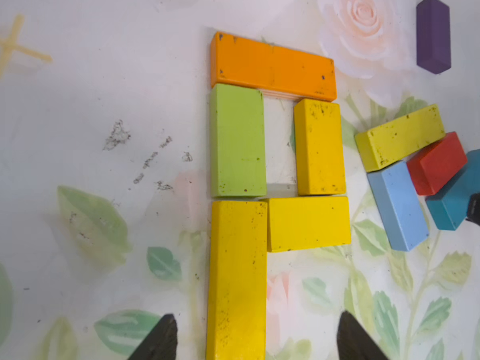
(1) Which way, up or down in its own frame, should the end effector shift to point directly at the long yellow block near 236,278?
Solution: Down
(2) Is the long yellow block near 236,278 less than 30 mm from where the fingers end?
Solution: No
